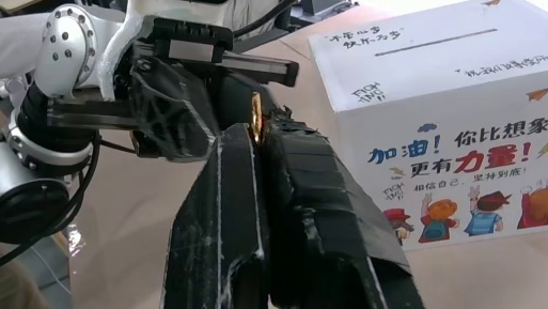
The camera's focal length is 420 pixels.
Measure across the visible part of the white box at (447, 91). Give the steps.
Physical size: about 18.2 cm
Endpoints: (430, 11), (478, 238)
Size in pixels = sqrt((478 - 430)^2 + (238 - 11)^2) = 232 px
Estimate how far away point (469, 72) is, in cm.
27.5
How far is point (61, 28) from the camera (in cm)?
27.4
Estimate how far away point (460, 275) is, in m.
0.303
